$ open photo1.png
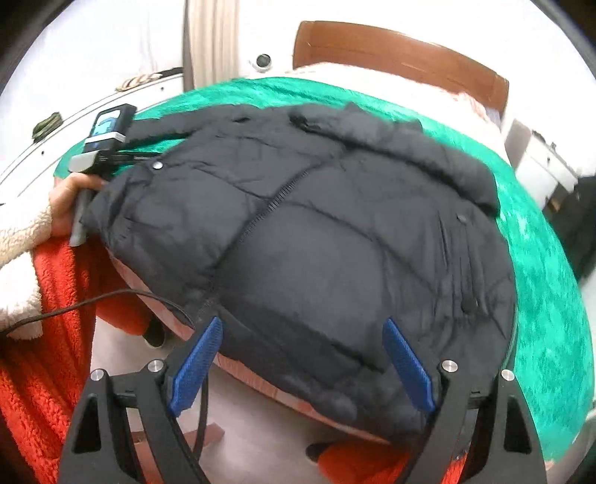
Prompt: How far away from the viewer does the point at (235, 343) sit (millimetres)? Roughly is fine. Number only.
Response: 146

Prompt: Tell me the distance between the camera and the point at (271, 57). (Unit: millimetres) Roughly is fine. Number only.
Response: 1621

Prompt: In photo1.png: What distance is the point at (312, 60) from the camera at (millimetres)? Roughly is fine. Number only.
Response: 1479

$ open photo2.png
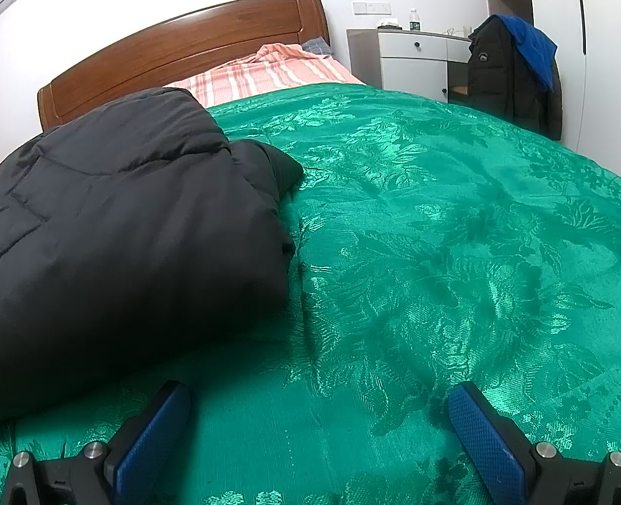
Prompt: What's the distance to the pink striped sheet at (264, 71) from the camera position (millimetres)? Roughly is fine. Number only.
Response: 1355

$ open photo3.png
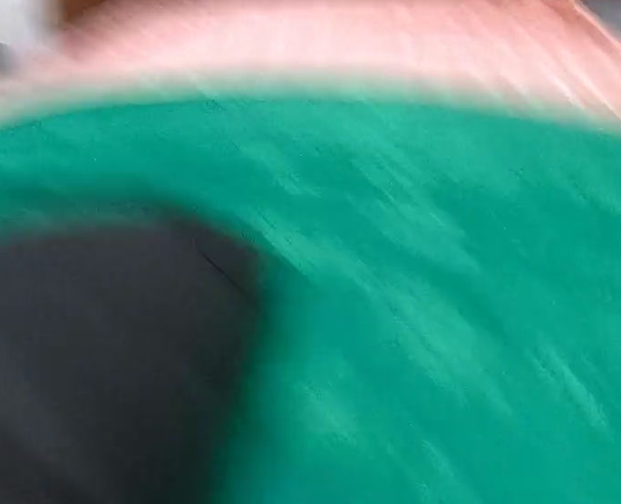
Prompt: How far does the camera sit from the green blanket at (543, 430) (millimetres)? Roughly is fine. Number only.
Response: 280

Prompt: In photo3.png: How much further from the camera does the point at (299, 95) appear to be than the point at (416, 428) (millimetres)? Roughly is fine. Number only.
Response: 524

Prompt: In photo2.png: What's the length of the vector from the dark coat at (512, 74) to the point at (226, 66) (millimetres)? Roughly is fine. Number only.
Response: 1468

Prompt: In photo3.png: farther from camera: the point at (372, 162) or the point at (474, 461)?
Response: point at (372, 162)

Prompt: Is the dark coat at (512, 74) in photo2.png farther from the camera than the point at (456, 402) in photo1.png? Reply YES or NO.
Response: YES

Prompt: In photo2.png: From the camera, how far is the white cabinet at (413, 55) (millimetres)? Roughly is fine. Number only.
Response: 1342

